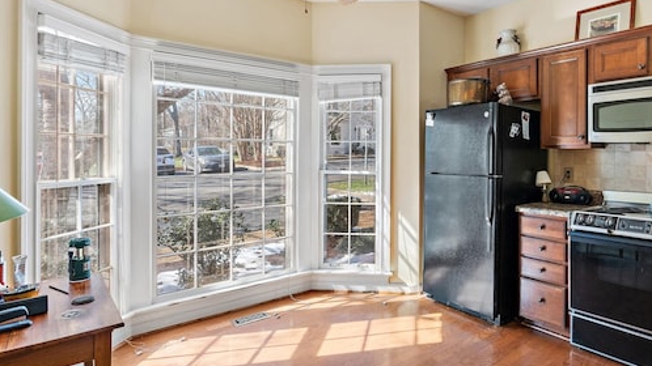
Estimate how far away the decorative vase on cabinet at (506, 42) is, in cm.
369.5
